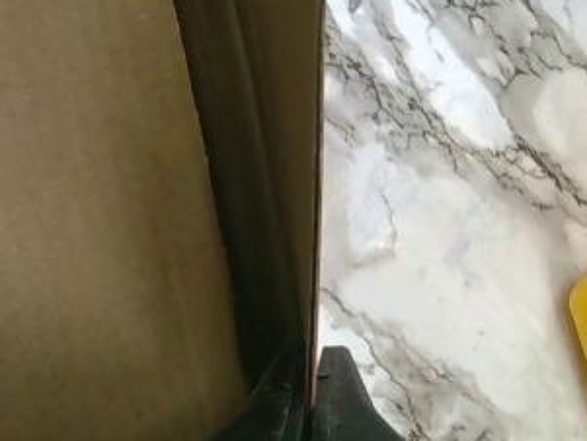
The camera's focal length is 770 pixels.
<question>In terms of distance to the camera, which is greater: the spot at <248, 383> or the spot at <496, 36>?
(A) the spot at <496, 36>
(B) the spot at <248, 383></question>
<answer>(A)</answer>
<question>Give the depth of the spot at <289, 414> relative to the camera.
(A) 161 mm
(B) 68 mm
(C) 105 mm</question>
<answer>(C)</answer>
<question>Which one is deeper in the image, the spot at <537, 397> or the spot at <295, 145>?
(A) the spot at <537, 397>
(B) the spot at <295, 145></question>
<answer>(A)</answer>
<question>Please report the distance between the lens and the spot at <465, 196>.
(A) 101 mm
(B) 172 mm
(C) 294 mm
(D) 502 mm</question>
<answer>(C)</answer>
